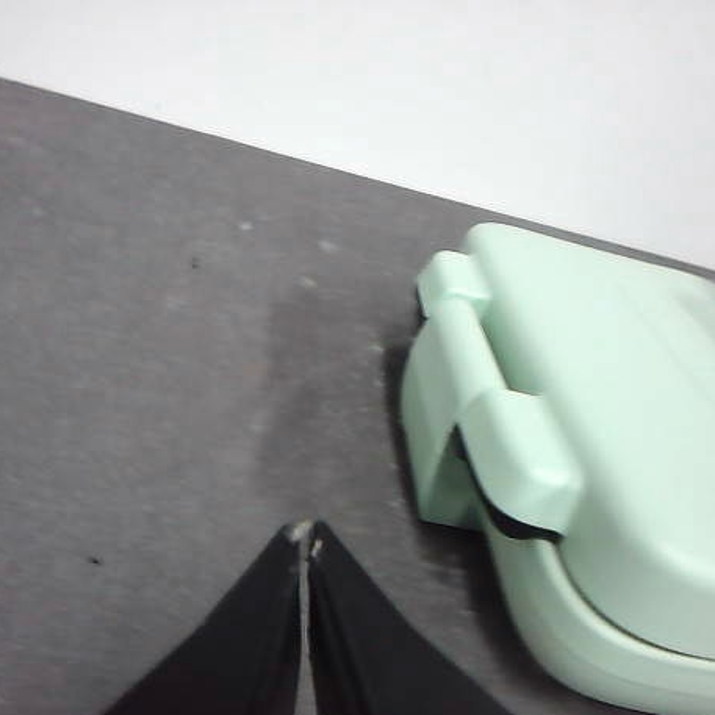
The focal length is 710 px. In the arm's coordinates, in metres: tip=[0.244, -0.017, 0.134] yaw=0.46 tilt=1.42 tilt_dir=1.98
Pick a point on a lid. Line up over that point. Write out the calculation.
Lid: pixel (665, 402)
Where the gripper would land: below the picture
Offset right in the picture ≈ 0.142 m
Offset up in the picture ≈ 0.132 m
Picture right, in the arm's axes = (cos(yaw), sin(yaw)) = (cos(0.46), sin(0.46)) = (0.896, 0.444)
Picture up, in the arm's axes = (-sin(yaw), cos(yaw)) = (-0.444, 0.896)
Move = offset right × picture right + offset up × picture up = 0.142 × (0.896, 0.444) + 0.132 × (-0.444, 0.896) = (0.069, 0.181) m
Goal = tip + move = (0.244, -0.017) + (0.069, 0.181) = (0.313, 0.164) m
Length of the move = √(0.069² + 0.181²) = 0.194 m
Lined up before the move (within 0.02 m)? 0.194 ≥ 0.02, so no
